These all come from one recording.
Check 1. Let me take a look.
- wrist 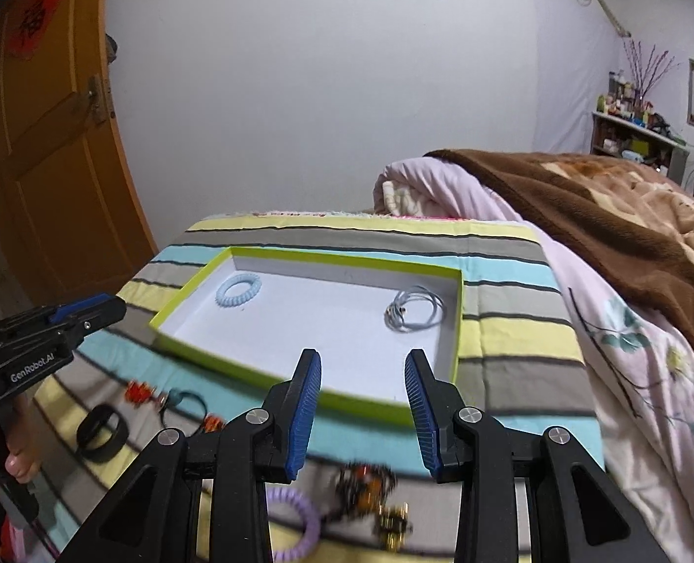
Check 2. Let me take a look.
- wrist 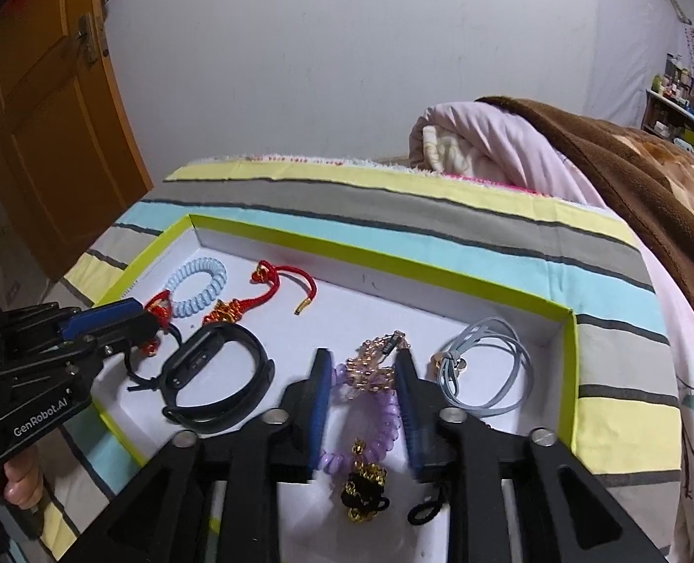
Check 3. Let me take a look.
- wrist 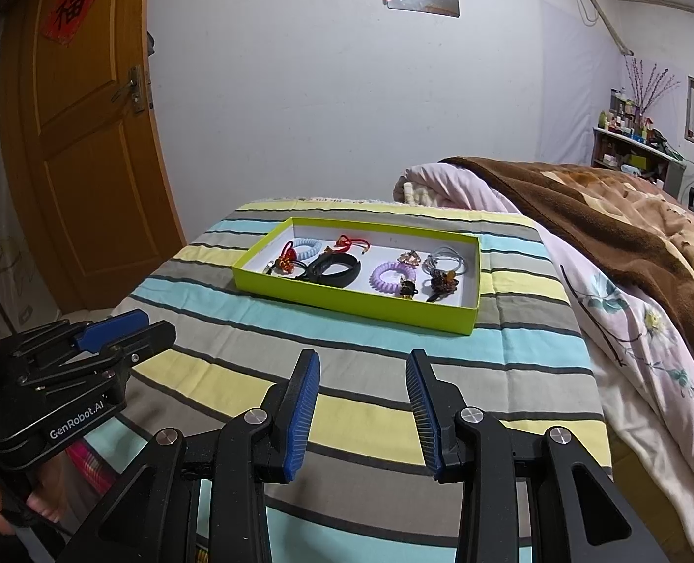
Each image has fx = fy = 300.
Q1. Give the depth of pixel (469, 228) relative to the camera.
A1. around 44.4 centimetres

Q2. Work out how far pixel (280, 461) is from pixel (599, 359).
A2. around 48.1 centimetres

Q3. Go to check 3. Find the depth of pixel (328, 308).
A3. around 31.4 centimetres

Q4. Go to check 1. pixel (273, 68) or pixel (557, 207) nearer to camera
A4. pixel (557, 207)

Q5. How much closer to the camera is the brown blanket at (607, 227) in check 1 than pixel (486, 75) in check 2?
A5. 54.3 centimetres

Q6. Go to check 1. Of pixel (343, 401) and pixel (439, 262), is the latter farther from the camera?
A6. yes

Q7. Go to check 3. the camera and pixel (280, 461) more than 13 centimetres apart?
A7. no

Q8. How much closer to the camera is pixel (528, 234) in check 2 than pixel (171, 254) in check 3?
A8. 88.3 centimetres

